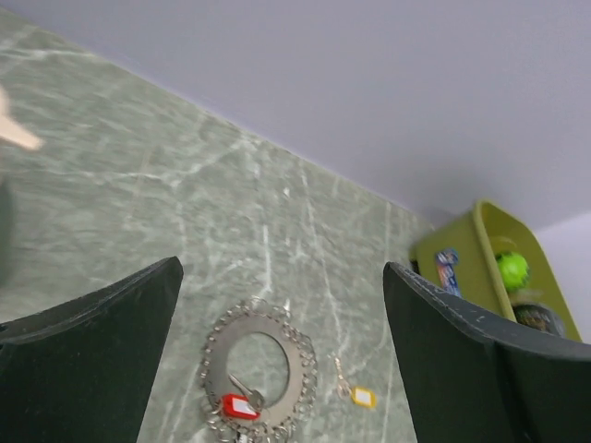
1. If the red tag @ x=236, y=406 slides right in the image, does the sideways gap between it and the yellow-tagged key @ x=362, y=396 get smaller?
yes
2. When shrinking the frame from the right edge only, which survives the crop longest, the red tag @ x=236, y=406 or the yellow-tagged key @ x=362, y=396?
the red tag
